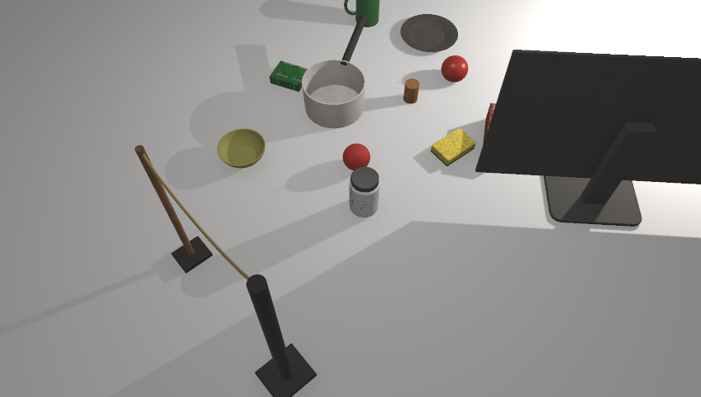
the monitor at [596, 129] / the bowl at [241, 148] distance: 0.86 m.
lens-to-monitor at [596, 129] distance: 1.18 m.
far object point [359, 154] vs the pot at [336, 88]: The pot at [336, 88].
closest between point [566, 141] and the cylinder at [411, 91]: Point [566, 141].
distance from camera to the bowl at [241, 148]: 1.46 m.
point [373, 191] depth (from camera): 1.26 m.
